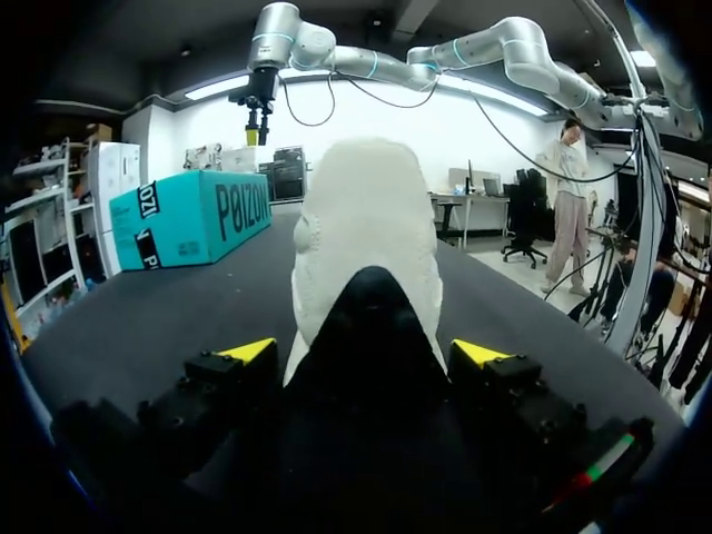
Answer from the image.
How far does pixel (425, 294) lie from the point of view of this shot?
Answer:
~3.3 in
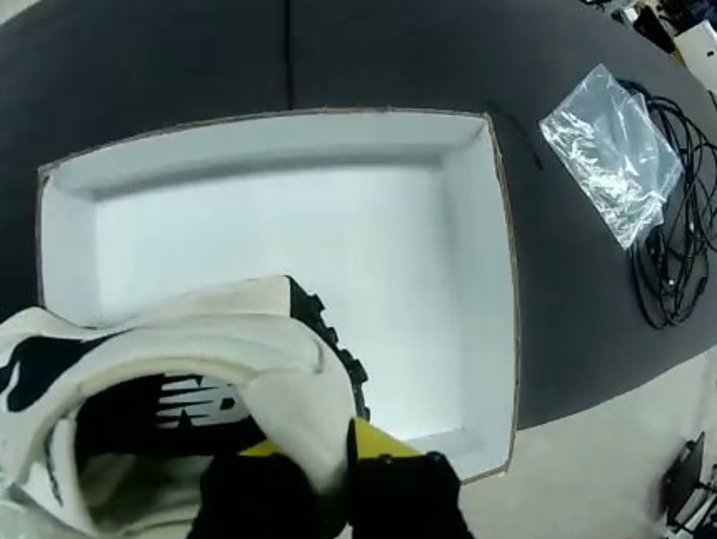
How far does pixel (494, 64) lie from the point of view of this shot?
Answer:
~14.8 in
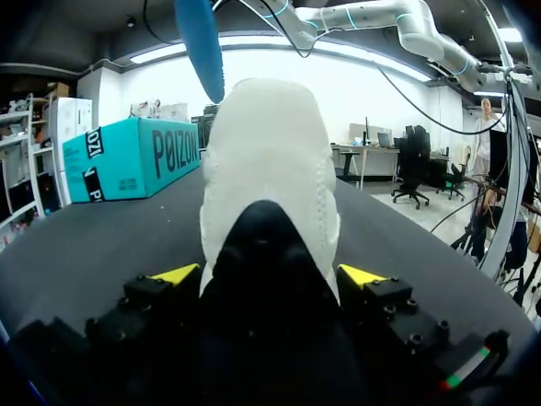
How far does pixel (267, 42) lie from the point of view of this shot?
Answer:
~90.3 in
